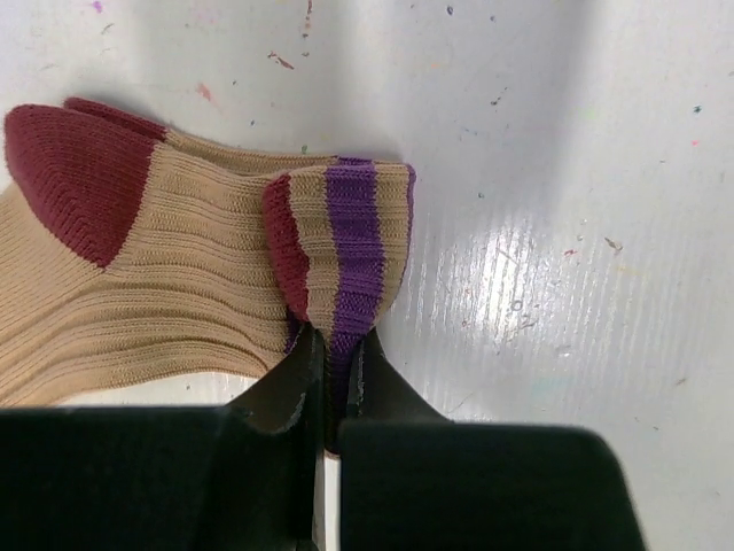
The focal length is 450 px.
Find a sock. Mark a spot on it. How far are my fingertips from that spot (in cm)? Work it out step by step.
Where the fingertips would meet: at (347, 332), depth ~ 14.9 cm
Sock: at (135, 272), depth ~ 13.8 cm
Ahead = object depth - fingertip depth = 13.8 - 14.9 = -1.1 cm
Right of the fingertips ~ -6.5 cm
Down from the fingertips ~ -1.9 cm
Straight-line distance = sqrt(ahead**2 + right**2 + down**2) = sqrt((-1.1)**2 + (-6.5)**2 + (-1.9)**2) = 6.9 cm
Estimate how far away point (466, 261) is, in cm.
15.4
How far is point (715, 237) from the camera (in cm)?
14.8
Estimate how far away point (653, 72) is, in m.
0.137
